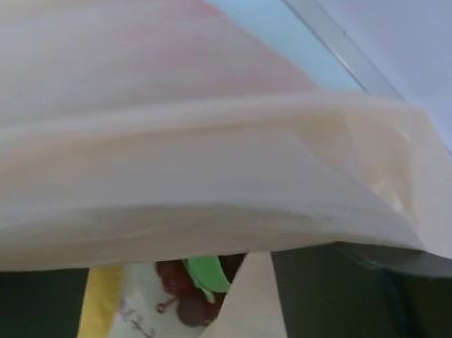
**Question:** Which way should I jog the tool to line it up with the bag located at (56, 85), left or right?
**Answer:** Left, no doubt.

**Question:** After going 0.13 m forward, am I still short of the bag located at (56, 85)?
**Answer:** No

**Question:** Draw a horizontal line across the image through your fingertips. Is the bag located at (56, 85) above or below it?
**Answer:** In the image, the bag located at (56, 85) is above the fingertips.

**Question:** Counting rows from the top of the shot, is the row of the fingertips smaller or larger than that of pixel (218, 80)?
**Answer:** The row number is larger for the fingertips.

